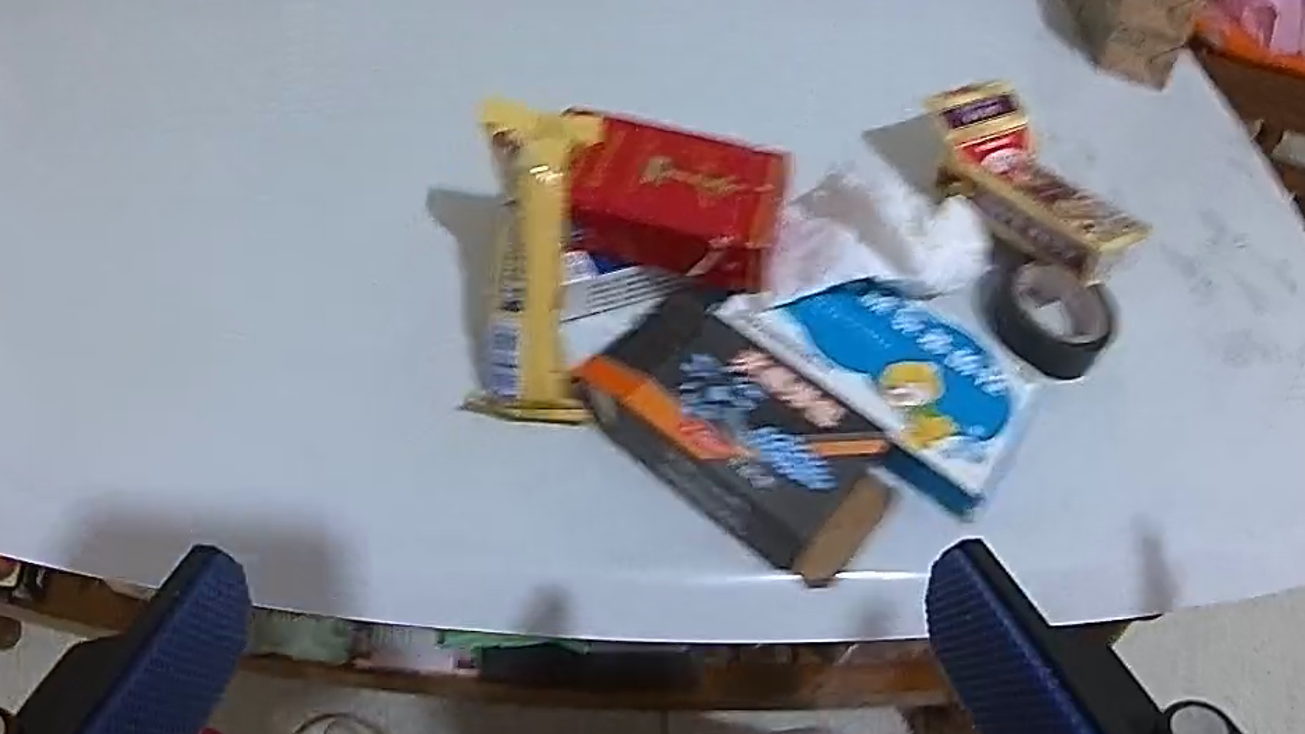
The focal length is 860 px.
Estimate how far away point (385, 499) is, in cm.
26.2
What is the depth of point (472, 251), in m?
0.33
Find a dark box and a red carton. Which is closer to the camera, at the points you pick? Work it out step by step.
Dark box: pixel (759, 444), depth ≈ 24.8 cm
Red carton: pixel (674, 199), depth ≈ 29.0 cm
Depths: 24.8 < 29.0
Answer: dark box
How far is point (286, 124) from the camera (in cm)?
37.5
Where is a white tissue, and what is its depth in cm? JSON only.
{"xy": [860, 224], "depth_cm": 29.0}
